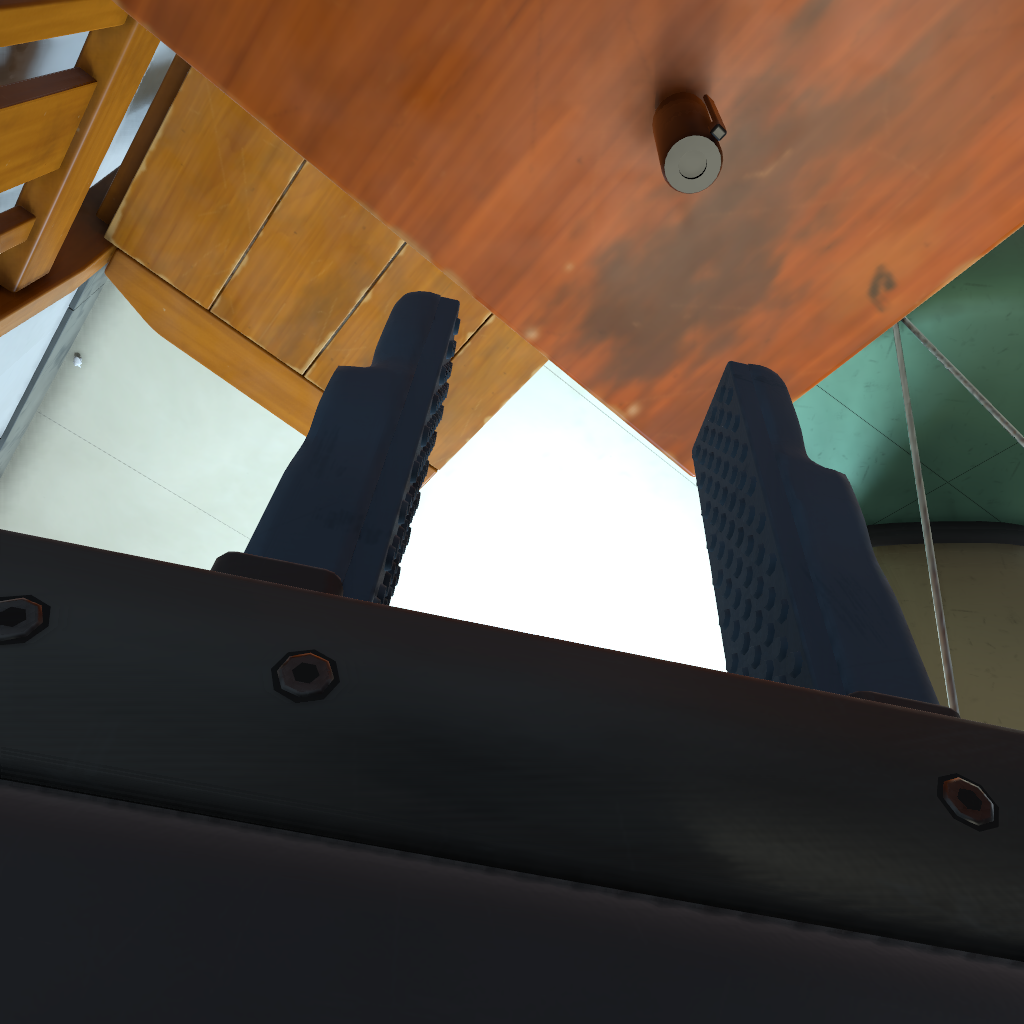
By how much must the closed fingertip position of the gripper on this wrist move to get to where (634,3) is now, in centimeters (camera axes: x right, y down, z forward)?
(2.4, -12.9, 10.3)

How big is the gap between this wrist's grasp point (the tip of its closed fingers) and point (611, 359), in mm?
183

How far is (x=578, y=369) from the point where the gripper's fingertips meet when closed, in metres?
0.185

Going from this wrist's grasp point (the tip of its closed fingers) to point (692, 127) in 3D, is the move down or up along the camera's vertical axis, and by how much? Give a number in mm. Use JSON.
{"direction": "up", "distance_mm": 84}

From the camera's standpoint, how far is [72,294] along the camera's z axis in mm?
1087

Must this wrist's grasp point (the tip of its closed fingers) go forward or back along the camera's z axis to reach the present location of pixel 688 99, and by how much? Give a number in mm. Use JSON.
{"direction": "forward", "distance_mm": 109}

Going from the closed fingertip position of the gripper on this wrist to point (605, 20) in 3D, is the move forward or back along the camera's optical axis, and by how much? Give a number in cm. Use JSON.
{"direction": "forward", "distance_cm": 10.7}

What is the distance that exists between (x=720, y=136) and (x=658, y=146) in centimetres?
2.2

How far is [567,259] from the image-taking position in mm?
305

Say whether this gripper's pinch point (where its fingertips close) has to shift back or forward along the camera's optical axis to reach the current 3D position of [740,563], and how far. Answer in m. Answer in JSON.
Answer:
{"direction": "back", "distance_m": 0.033}

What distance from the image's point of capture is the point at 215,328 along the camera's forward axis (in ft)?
2.393

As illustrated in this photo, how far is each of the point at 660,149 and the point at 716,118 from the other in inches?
0.67

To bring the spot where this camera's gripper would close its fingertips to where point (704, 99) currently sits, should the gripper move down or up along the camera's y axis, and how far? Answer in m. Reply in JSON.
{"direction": "up", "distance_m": 0.102}

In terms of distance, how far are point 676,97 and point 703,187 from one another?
0.144 ft

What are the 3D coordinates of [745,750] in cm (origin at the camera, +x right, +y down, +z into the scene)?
(1.8, 1.8, 6.3)

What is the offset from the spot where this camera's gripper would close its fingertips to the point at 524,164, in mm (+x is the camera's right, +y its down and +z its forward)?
(-8, -94, 135)

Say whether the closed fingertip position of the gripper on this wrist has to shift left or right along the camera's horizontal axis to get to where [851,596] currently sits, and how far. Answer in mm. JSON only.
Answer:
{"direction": "right", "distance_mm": 28}

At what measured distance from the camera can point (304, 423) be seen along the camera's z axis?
784mm

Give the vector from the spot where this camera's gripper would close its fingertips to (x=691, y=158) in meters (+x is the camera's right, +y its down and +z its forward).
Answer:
(0.038, -0.076, 0.086)

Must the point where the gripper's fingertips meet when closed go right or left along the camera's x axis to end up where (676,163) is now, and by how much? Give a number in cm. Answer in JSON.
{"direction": "right", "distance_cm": 3.4}
